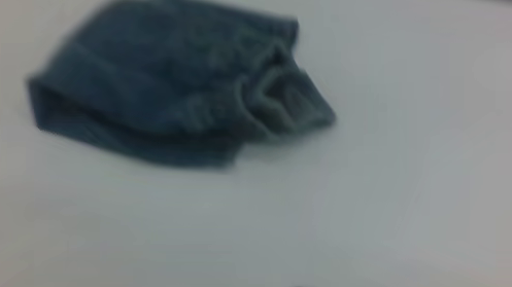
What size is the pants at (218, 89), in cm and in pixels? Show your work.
True size ≈ 30.7 cm
Opposite edges: (57, 51), (335, 117)
Size in pixels = √((335 - 57)² + (117 - 51)²) = 286 px
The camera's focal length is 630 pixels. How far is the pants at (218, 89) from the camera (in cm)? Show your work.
Depth = focal length × true size / size in pixels = 630 × 30.7 / 286 = 67.6 cm
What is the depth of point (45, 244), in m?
0.56
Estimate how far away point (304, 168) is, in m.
0.61
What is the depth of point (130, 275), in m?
0.54
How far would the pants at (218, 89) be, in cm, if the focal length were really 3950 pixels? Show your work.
Depth = focal length × true size / size in pixels = 3950 × 30.7 / 286 = 424.0 cm
